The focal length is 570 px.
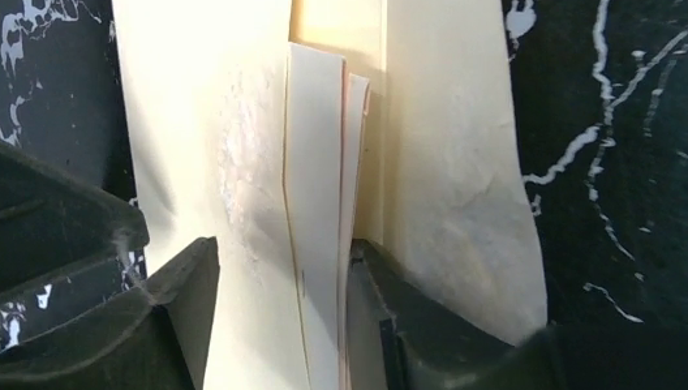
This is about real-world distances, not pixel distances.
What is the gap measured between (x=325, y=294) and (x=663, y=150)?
94 mm

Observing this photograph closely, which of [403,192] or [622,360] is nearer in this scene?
[622,360]

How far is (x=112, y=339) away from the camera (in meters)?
0.078

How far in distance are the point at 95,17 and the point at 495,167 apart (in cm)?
14.9

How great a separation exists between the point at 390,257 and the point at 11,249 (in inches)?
4.25

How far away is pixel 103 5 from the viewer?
0.191 meters

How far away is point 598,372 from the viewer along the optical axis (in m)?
0.033

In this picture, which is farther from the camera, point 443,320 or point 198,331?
point 198,331

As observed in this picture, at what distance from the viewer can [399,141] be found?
0.472ft

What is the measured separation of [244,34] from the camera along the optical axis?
0.159m

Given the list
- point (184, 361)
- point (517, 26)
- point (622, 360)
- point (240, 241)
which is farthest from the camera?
point (240, 241)

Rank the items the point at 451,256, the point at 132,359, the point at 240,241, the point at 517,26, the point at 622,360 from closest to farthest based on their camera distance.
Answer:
the point at 622,360 < the point at 132,359 < the point at 517,26 < the point at 451,256 < the point at 240,241

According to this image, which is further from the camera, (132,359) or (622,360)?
(132,359)

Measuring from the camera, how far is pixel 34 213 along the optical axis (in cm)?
16.1

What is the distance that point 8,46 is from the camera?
0.228m

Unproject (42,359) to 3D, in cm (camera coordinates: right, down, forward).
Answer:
(-3.7, 2.0, 6.7)

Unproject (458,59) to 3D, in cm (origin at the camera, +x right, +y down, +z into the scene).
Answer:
(2.6, -3.1, 13.2)

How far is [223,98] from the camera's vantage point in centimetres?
17.0

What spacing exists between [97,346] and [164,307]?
1.8cm

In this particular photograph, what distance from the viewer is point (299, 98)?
0.502 feet

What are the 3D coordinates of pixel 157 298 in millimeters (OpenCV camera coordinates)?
(-33, 18, 97)
